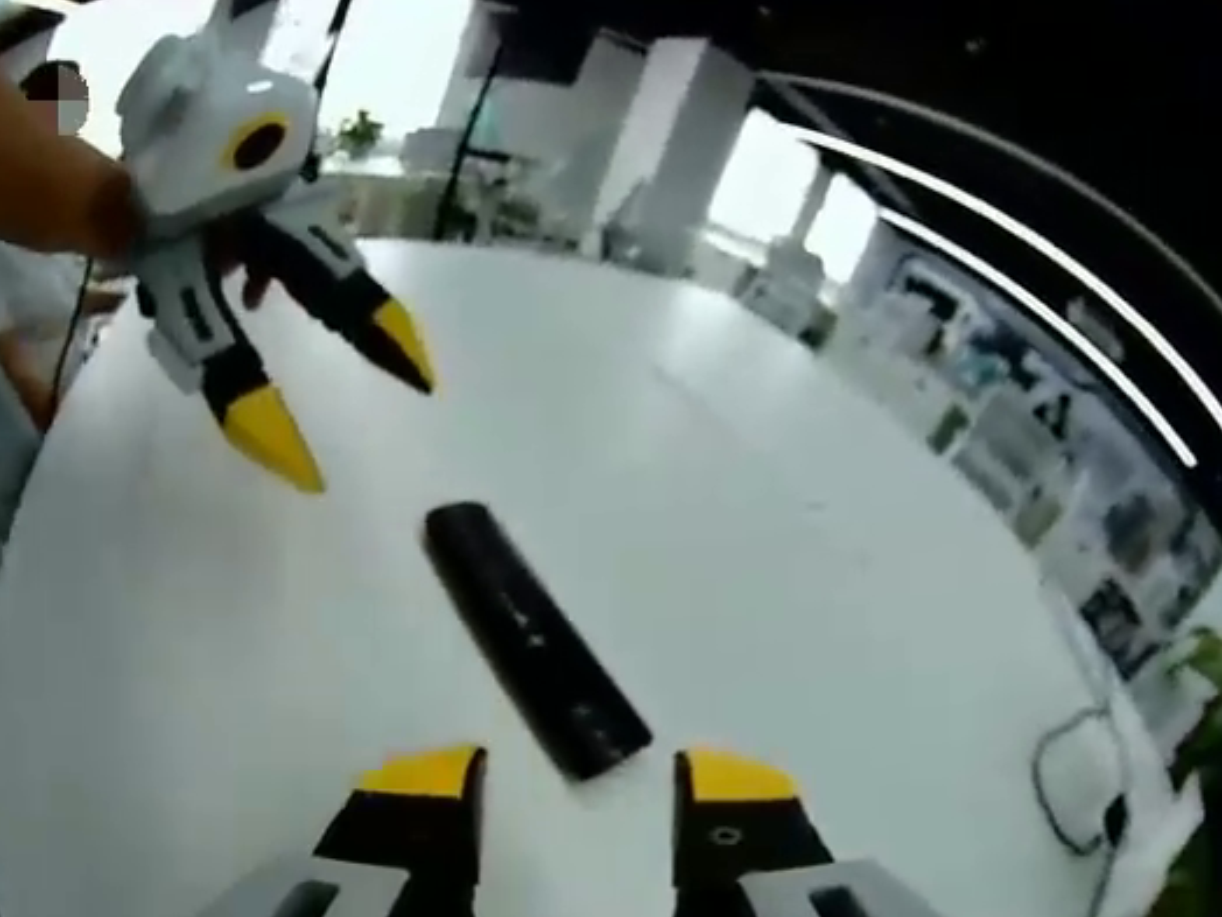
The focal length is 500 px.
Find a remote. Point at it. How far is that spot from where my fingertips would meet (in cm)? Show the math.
Where the fingertips would meet: at (614, 709), depth ≈ 12.8 cm
Remote: at (535, 635), depth ≈ 20.5 cm
Ahead = object depth - fingertip depth = 20.5 - 12.8 = 7.7 cm
Right of the fingertips ≈ -2.7 cm
Down from the fingertips ≈ -0.1 cm
Straight-line distance = √(ahead² + right² + down²) = √(7.7² + (-2.7)² + (-0.1)²) = 8.2 cm
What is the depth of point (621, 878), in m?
0.146
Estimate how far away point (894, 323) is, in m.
2.102
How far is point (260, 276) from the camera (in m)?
0.190
